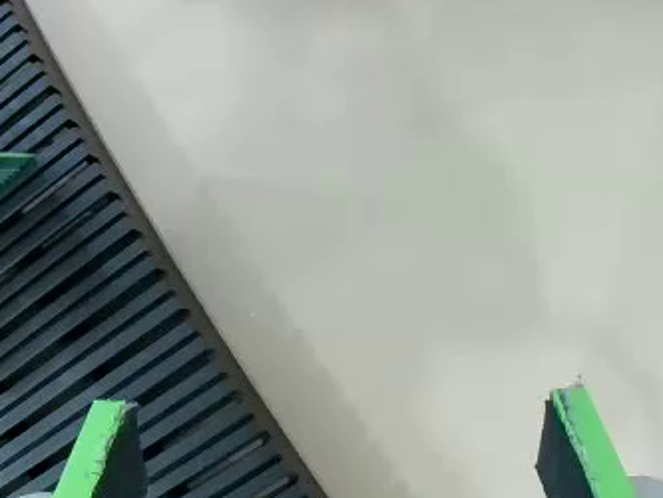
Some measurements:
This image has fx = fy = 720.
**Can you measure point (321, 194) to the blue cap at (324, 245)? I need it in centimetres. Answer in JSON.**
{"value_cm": null}

**Where in the image do you see the black ribbed rack, and how far from the camera (in centimetres)? Answer in JSON.**
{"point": [10, 319], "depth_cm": 23.9}

**Let me know the depth of point (112, 94). I need it in centimetres. Answer in JSON.**
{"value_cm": 26.4}

